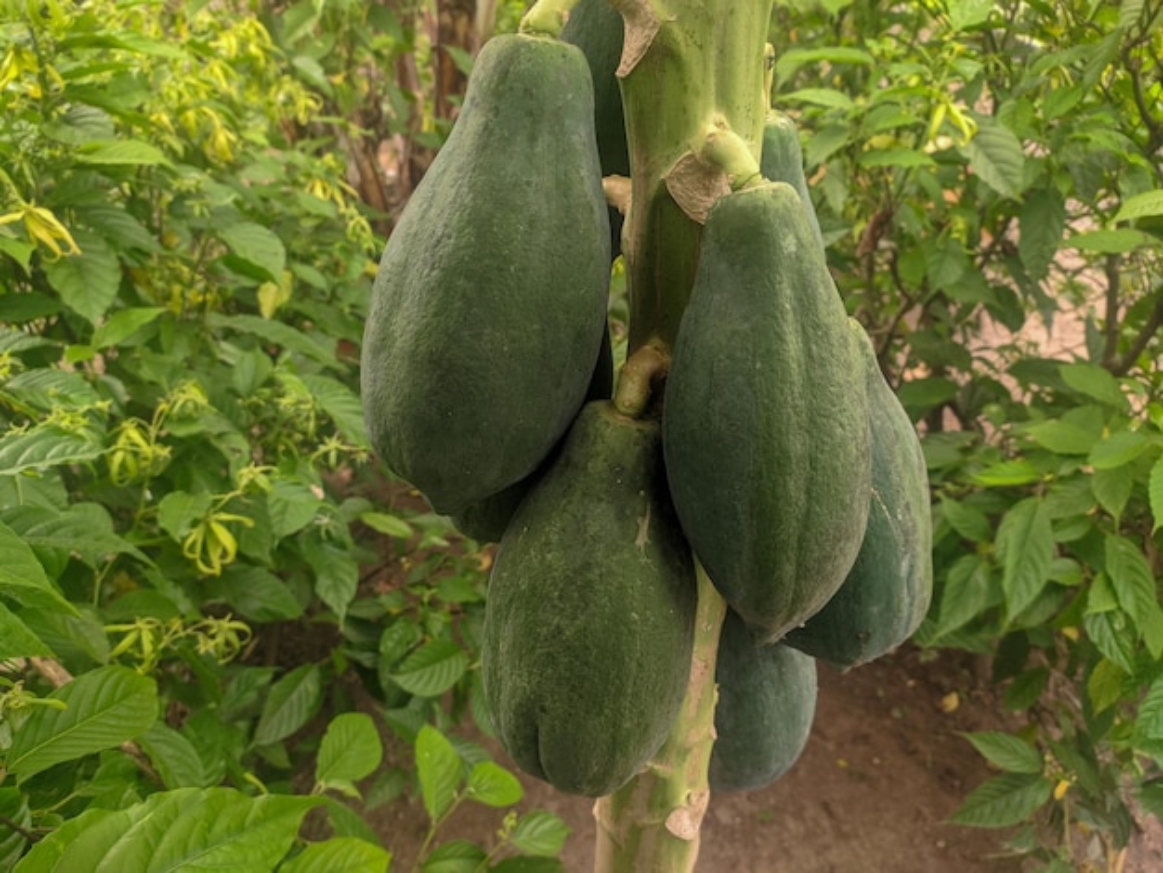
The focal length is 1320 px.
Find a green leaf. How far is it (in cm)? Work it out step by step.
Pixel: (275, 335)
Edges: (209, 314), (339, 363)
Apparent size = sqrt((339 - 209)^2 + (363 - 314)^2) = 139 px
True size: about 13.0 cm
Depth = focal length * true size / apparent size = 1320 * 13.0 / 139 = 123.5 cm
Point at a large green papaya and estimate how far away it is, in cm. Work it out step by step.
Pixel: (493, 285)
Edges: (441, 511), (548, 39)
Apparent size = sqrt((548 - 441)^2 + (511 - 39)^2) = 484 px
True size: about 25.0 cm
Depth = focal length * true size / apparent size = 1320 * 25.0 / 484 = 68.2 cm
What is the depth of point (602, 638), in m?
0.685
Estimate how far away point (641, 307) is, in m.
0.724
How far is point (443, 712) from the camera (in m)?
1.335
